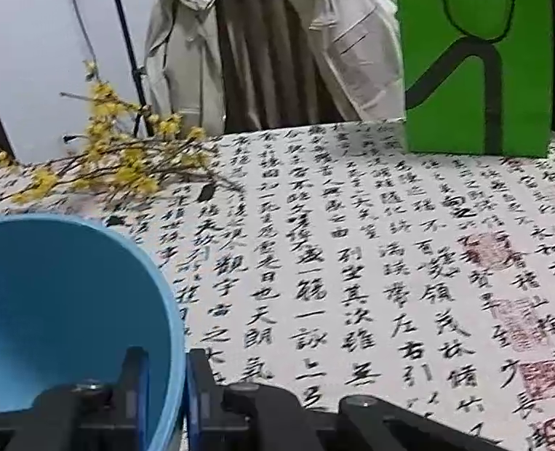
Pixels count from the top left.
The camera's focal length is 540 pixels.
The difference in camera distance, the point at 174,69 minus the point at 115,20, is -0.5 meters.
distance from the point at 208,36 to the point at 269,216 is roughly 0.8 meters
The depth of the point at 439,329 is 0.4 meters.
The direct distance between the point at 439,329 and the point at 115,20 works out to 1.7 meters.
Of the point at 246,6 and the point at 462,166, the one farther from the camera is the point at 246,6.
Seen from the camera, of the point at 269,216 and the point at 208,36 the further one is the point at 208,36.
